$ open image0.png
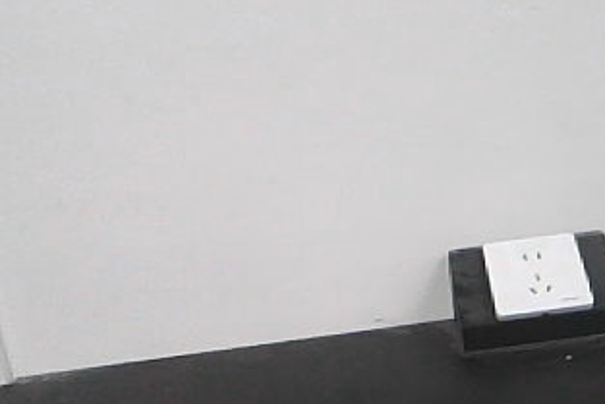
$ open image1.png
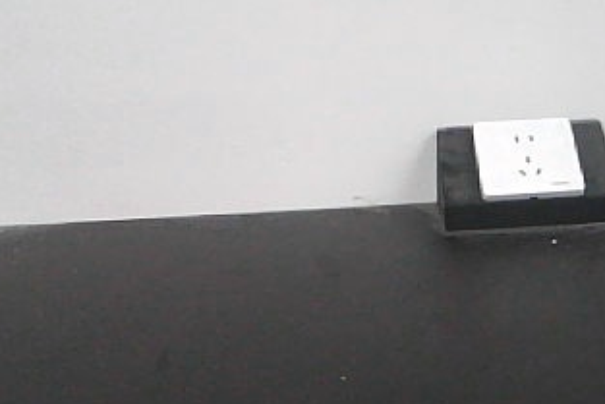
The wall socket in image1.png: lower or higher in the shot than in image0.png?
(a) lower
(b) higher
b

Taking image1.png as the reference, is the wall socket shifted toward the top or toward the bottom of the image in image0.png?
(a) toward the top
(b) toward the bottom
b

